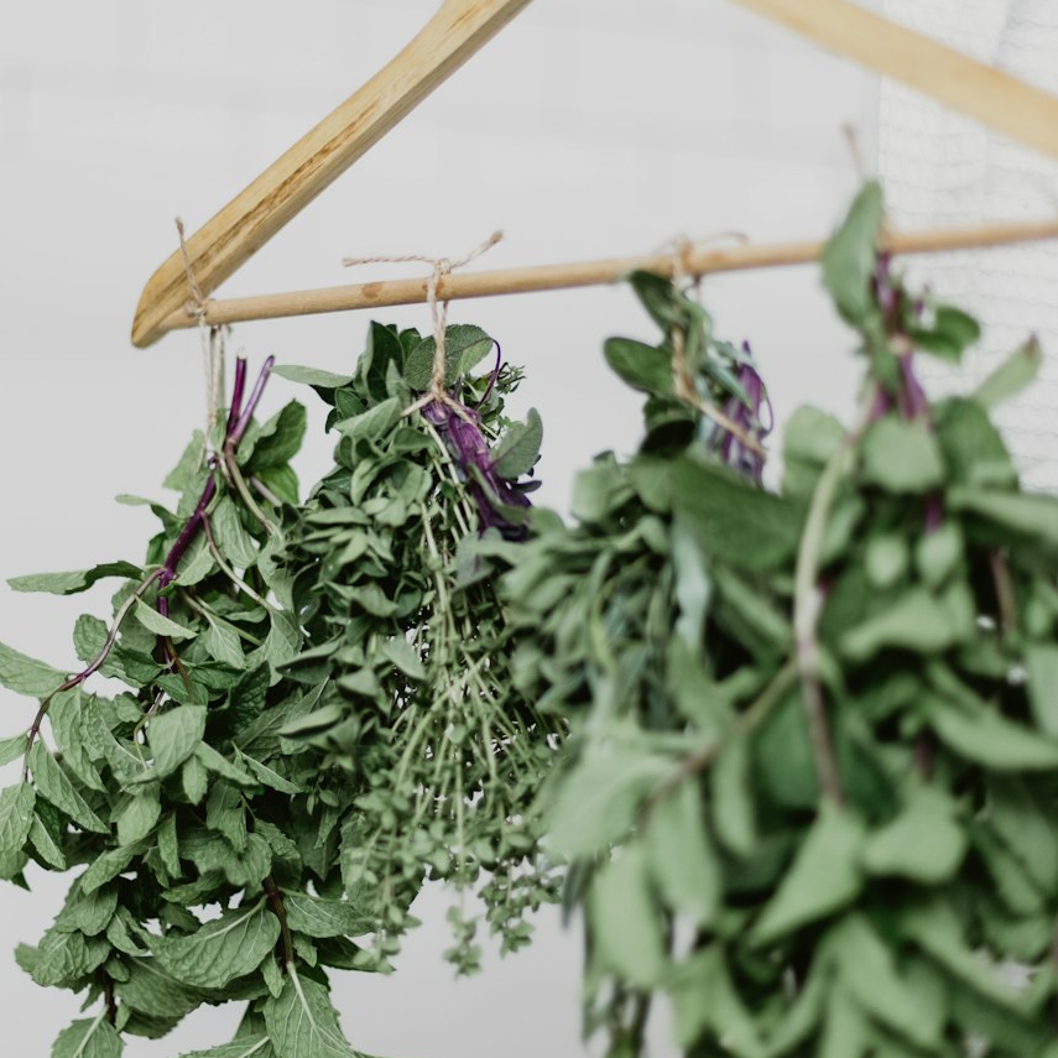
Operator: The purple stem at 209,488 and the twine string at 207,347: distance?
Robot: roughly 0.050 metres
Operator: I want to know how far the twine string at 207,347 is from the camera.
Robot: Roughly 0.841 metres from the viewpoint.
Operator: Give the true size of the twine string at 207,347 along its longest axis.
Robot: My estimate is 0.077 metres.
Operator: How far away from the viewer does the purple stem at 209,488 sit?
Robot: Roughly 0.819 metres.
